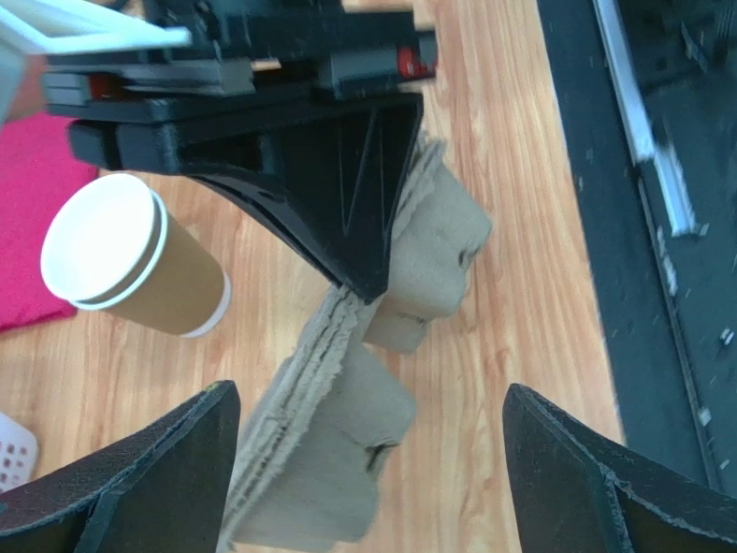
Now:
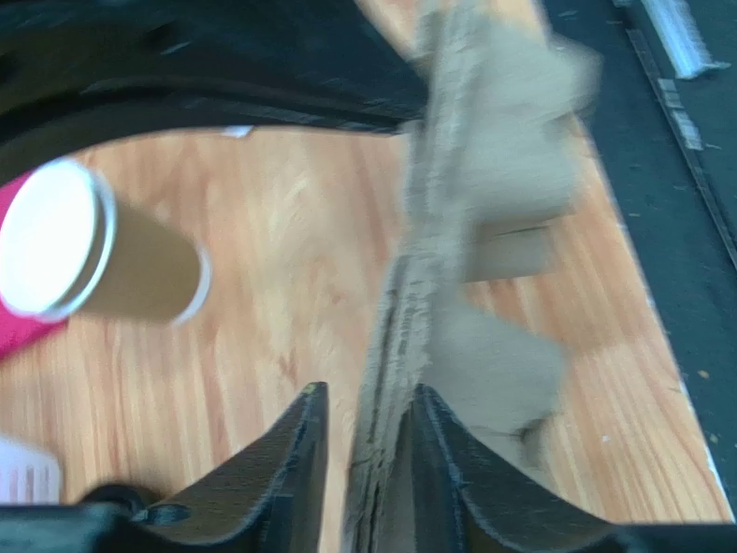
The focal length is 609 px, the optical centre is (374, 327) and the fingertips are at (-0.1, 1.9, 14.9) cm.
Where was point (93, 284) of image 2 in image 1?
[132, 289]
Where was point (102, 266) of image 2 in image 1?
[145, 274]
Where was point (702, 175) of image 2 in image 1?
[675, 315]
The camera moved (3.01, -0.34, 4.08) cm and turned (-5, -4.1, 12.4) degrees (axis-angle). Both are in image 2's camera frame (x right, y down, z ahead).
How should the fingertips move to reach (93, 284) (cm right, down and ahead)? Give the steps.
In image 1: (132, 289)
Lens distortion: small
Corrected for the turn = (132, 289) rotated by (5, 4.1, -12.4) degrees = (172, 285)
Parallax in x = 172 - 93 = 79 px
Pixels from centre = 172 - 374 = -202 px
Depth = (focal length * move right - pixels from centre * move ahead) / parallax = (609 * 3.01 - (-202) * 4.08) / 79 = (1833.09 - (-824.16)) / 79 = 2657.25 / 79 = 33.6 cm
Right of the camera = (x - centre x) * depth / focal length = (93 - 374) * 33.6 / 609 = -15.5 cm
Down from the camera = (y - centre y) * depth / focal length = (284 - 327) * 33.6 / 609 = -2.4 cm
From the fingertips = (right, down, depth) - fingertips = (-15.5, -2.4, 33.6) - (-0.1, 1.9, 14.9) = (-15.4, -4.3, 18.7) cm
Would the fingertips close on that exact spot? no
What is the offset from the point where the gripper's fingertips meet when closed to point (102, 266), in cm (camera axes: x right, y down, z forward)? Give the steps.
In image 1: (145, 274)
Lens distortion: small
Corrected for the turn = (145, 274) rotated by (5, 4.1, -12.4) degrees = (180, 267)
Parallax in x = 180 - 102 = 78 px
Pixels from centre = 180 - 374 = -194 px
Depth = (focal length * move right - pixels from centre * move ahead) / parallax = (609 * 3.01 - (-194) * 4.08) / 78 = (1833.09 - (-791.52)) / 78 = 2624.61 / 78 = 33.6 cm
Right of the camera = (x - centre x) * depth / focal length = (102 - 374) * 33.6 / 609 = -15.0 cm
Down from the camera = (y - centre y) * depth / focal length = (266 - 327) * 33.6 / 609 = -3.4 cm
From the fingertips = (right, down, depth) - fingertips = (-15.0, -3.4, 33.6) - (-0.1, 1.9, 14.9) = (-14.9, -5.3, 18.7) cm
Would the fingertips close on that exact spot? no
